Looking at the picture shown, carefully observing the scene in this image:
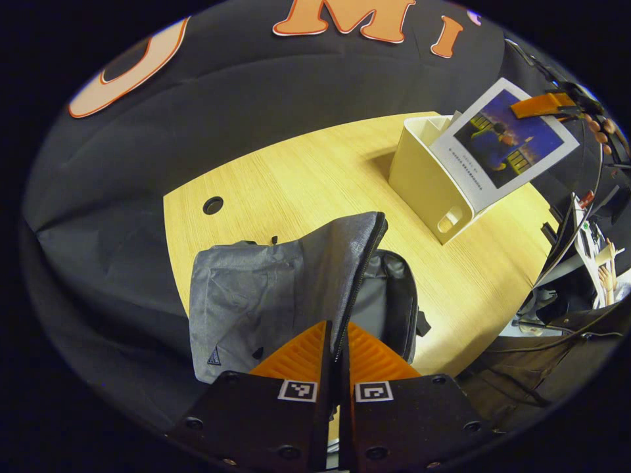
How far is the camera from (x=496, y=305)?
1.079ft

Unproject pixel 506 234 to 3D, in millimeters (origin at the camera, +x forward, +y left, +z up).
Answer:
(418, -545, 12)

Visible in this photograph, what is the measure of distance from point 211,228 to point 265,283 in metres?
0.21

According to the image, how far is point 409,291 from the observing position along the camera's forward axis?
0.993 ft

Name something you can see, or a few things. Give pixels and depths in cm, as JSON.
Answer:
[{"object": "table", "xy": [282, 184], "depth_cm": 49.7}, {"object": "schoolbag", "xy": [256, 295], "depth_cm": 34.0}, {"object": "bookshelf", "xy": [423, 180], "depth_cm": 37.1}]

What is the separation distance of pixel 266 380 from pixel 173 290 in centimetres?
66.6

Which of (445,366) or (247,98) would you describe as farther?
(247,98)

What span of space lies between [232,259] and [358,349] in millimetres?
326

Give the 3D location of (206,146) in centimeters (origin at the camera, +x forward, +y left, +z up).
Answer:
(44.3, 28.7, 26.4)

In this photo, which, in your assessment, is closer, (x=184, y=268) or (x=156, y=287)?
(x=184, y=268)

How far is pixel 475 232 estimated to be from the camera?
424mm

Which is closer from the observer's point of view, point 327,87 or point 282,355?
point 282,355

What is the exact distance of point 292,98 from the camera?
0.43 m

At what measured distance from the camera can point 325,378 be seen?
7.3 cm

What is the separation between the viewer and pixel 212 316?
0.31 meters

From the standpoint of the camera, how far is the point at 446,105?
58.6 centimetres

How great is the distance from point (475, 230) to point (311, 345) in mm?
532

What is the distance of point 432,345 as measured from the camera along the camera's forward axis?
0.31 metres
